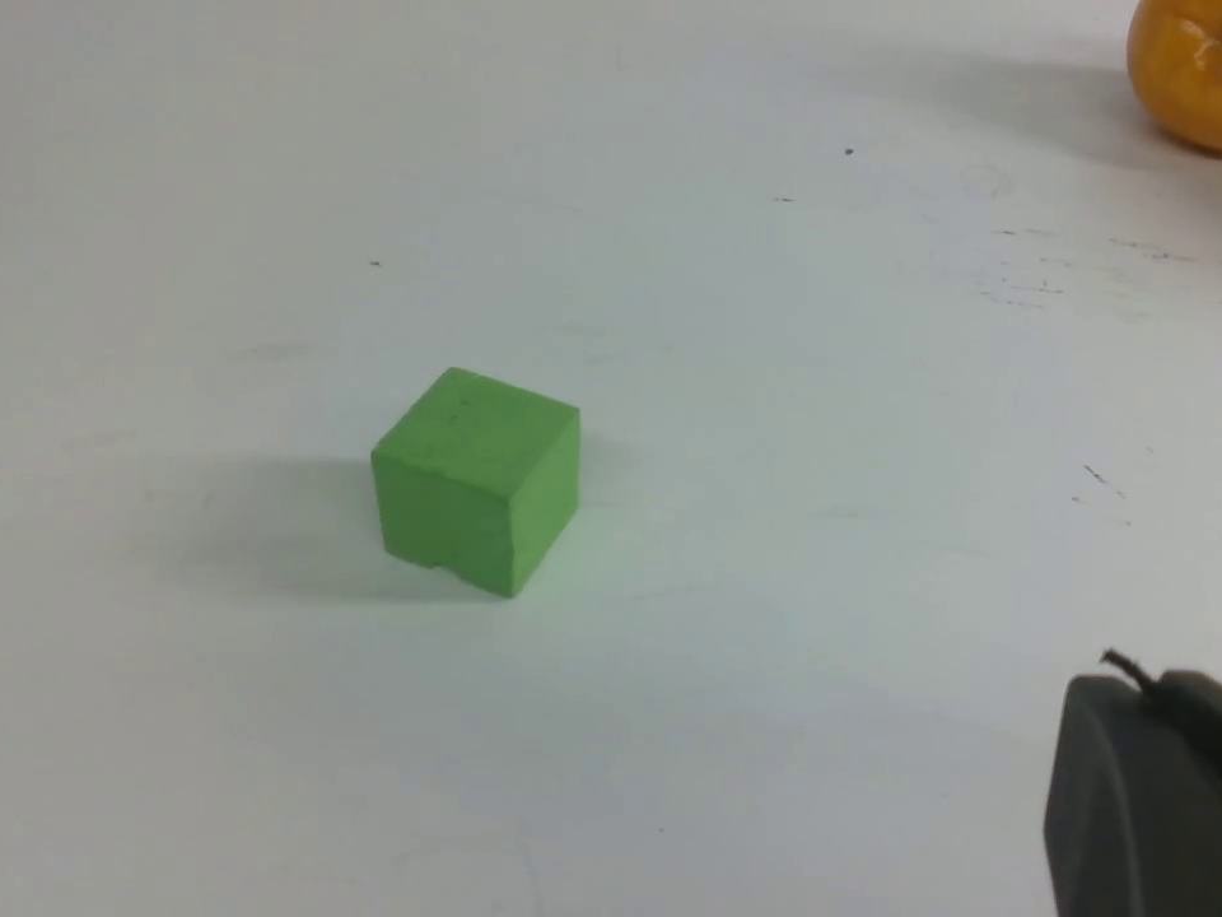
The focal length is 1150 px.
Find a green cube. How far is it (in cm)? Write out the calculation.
Position in the image: (477, 450)
Edge pixels: (442, 566), (509, 385)
Span in pixels = √((509 - 442)² + (566 - 385)²) = 193 px
True span ≈ 4.6 cm
Depth = focal length · true span / span in pixels = 1150 · 4.6 / 193 = 27.4 cm
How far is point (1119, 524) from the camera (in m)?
0.311
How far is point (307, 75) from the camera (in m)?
0.454
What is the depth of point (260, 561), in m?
0.277
